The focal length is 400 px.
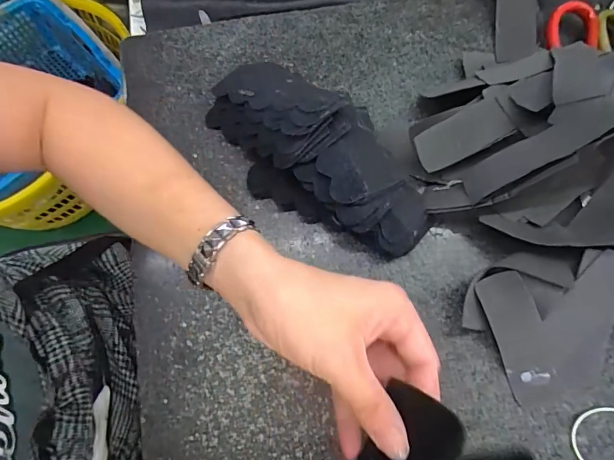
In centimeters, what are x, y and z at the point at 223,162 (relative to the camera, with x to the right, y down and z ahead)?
(-7.3, -5.9, 34.7)

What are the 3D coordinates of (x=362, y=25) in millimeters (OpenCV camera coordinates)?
(53, -194, 376)

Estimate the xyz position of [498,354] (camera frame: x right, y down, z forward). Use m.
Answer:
(0.145, 0.095, 0.302)

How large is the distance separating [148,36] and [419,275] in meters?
0.335

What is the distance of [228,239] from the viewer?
0.222 meters

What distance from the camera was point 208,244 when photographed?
22.3 cm

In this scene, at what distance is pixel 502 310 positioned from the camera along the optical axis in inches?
11.37

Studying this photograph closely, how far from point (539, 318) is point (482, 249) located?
6.5 cm

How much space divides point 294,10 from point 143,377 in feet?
1.166

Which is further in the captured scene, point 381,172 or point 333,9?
point 333,9

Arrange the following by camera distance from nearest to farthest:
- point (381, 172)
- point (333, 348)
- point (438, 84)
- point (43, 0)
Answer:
1. point (333, 348)
2. point (381, 172)
3. point (438, 84)
4. point (43, 0)

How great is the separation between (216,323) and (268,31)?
0.271 m

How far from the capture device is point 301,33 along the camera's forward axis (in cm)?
37.8

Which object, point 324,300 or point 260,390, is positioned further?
point 260,390

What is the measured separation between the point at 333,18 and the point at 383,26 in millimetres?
48

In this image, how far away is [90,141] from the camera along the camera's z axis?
10.00 inches

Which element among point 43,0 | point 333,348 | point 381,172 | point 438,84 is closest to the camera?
point 333,348

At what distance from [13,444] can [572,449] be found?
0.356m

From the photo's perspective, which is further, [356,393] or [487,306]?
[487,306]

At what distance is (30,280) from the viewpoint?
37.4 centimetres

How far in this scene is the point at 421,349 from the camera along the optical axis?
0.709 ft

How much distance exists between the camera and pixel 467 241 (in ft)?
1.064

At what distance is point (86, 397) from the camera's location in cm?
33.3
